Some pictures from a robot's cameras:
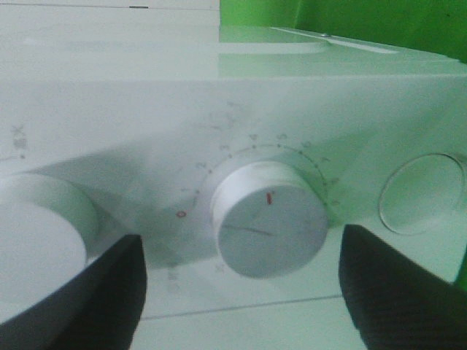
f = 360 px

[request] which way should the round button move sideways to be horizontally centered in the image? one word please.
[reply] Left.
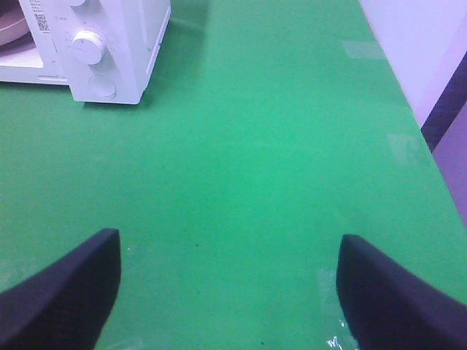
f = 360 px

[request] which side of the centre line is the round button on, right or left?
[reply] Left.
